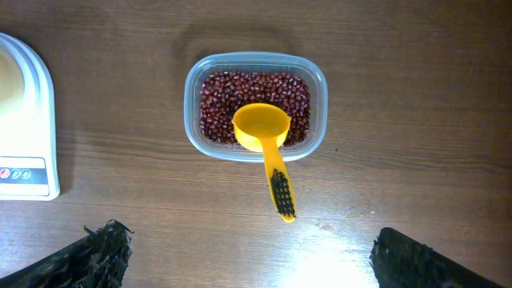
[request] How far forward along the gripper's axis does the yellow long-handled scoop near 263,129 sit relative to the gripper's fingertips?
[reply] Roughly 19.9 centimeters
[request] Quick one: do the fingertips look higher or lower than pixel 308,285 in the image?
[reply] Higher
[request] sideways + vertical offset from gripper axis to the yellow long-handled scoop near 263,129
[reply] 1.0 centimeters right, then 3.5 centimeters down
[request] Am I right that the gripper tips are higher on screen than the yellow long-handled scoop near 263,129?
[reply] No
